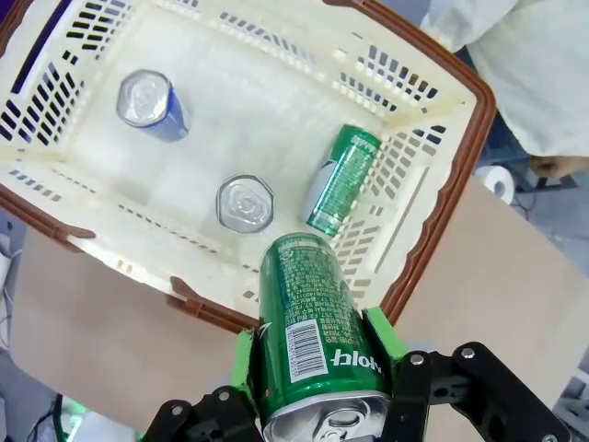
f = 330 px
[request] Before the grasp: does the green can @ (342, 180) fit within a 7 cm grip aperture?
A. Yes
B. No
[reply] A.
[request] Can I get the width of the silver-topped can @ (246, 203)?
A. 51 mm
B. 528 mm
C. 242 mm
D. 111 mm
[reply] A.
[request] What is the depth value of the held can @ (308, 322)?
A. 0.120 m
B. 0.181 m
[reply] A.
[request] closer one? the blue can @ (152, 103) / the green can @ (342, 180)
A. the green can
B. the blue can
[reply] B.
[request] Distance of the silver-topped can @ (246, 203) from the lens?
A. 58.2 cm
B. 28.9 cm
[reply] B.
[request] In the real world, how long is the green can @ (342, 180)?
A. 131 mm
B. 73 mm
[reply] A.
